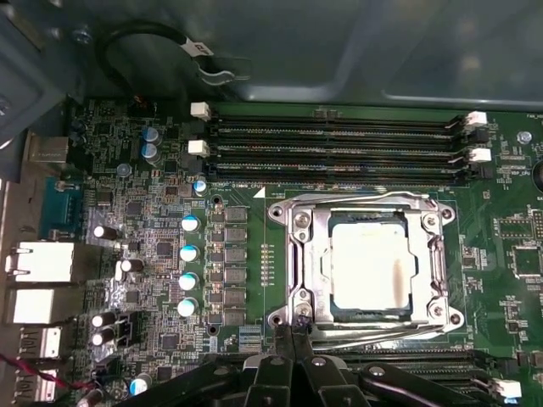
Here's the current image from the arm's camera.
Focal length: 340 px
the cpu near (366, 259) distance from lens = 6.8 inches
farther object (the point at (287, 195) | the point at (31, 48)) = The point at (287, 195)
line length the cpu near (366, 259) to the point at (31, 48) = 6.5 inches
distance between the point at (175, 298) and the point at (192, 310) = 0.5 inches
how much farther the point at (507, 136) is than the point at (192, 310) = 1.4 inches
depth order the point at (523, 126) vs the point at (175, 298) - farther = The point at (523, 126)
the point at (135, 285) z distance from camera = 6.7 inches
